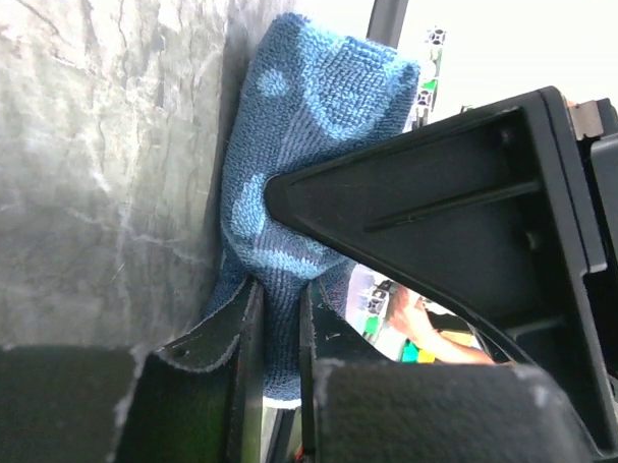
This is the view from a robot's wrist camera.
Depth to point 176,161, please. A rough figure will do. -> It's about 11 centimetres away.
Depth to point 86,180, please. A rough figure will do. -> It's about 8 centimetres away.
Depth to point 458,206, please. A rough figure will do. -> It's about 11 centimetres away.
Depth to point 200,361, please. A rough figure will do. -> It's about 7 centimetres away.
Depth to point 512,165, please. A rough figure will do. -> It's about 11 centimetres away.
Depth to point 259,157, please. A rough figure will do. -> It's about 12 centimetres away.
